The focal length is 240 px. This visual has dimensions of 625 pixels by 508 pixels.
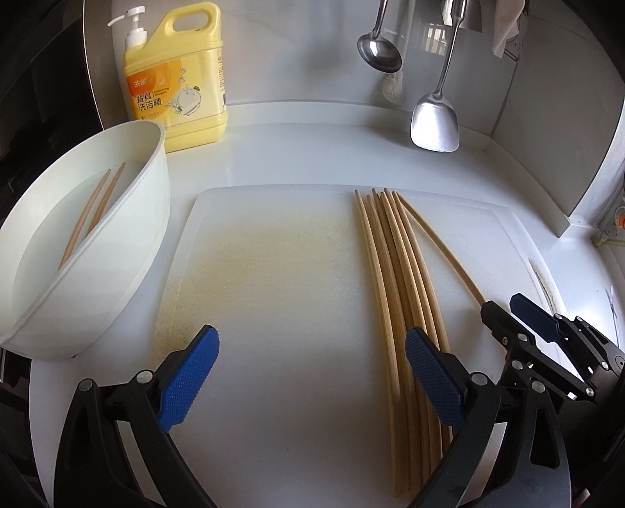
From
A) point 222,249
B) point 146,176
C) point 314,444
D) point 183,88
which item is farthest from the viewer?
point 183,88

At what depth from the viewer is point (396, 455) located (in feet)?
0.30

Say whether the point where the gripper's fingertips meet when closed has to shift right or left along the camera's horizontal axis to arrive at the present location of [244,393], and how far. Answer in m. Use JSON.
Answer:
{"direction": "left", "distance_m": 0.038}

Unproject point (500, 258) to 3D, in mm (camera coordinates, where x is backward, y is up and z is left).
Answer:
(-187, 3, -188)

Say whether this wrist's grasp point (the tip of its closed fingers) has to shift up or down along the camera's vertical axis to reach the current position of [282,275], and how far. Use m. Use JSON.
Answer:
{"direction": "up", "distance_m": 0.025}

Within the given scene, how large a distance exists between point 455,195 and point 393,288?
7.56 inches

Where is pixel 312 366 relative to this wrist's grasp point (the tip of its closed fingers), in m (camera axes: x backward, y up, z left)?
(0.005, -0.024, 0.000)

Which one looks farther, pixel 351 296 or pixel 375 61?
pixel 375 61

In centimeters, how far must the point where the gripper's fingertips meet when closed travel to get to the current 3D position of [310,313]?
1.5

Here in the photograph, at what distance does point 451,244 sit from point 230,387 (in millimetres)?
205

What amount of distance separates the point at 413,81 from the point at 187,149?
1.270 feet

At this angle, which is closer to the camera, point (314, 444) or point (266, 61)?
point (314, 444)

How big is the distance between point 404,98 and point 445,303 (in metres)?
0.36

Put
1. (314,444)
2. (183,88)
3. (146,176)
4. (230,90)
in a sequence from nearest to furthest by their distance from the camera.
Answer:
(314,444) → (146,176) → (183,88) → (230,90)

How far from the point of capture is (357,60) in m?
0.28

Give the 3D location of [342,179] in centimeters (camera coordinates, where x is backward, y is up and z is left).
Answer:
(-25.1, 9.0, -3.2)

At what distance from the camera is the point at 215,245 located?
0.17 meters

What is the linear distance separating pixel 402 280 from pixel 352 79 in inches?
13.61

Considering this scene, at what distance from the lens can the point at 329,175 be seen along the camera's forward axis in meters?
0.25

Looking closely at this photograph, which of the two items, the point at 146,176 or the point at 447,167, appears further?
the point at 447,167

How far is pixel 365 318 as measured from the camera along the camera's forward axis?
14.5 cm

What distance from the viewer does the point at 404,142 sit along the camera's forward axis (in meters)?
0.34

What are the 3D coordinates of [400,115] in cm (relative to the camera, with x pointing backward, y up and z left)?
(-35.0, 26.0, -15.6)

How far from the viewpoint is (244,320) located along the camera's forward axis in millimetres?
140

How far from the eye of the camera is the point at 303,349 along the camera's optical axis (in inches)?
5.19

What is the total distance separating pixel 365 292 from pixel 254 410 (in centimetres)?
10.2

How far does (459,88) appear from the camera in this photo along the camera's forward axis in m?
0.30
